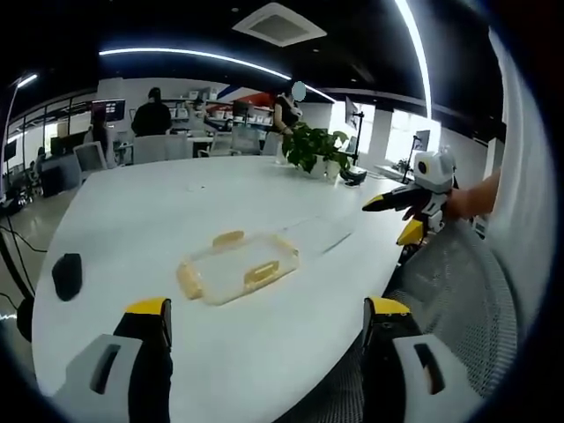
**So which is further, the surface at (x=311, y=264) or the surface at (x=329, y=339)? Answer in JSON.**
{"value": "surface at (x=311, y=264)"}

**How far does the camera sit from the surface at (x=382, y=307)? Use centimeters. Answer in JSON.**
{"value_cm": 8.5}

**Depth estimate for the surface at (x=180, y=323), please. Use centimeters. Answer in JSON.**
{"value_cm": 17.4}

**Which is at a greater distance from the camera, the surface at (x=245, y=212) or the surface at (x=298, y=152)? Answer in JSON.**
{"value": "surface at (x=298, y=152)"}

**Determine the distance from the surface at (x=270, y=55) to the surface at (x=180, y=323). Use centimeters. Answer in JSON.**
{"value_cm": 508.2}

